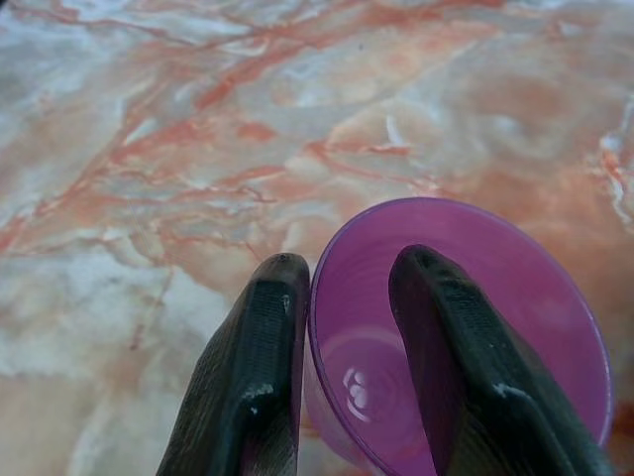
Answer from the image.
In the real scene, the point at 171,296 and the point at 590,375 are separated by 17.2 cm, point to point.
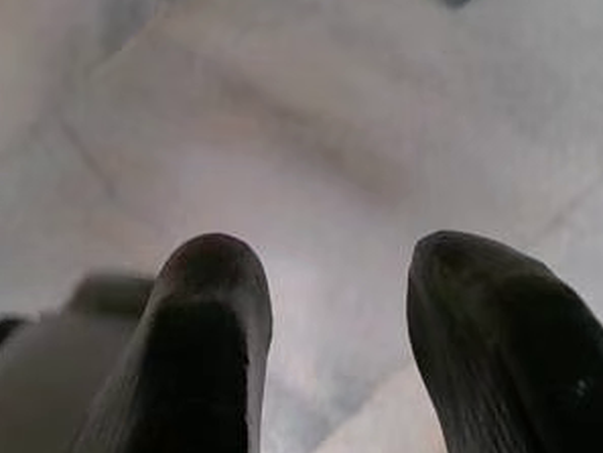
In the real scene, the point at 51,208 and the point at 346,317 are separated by 24.4 cm, point to point.
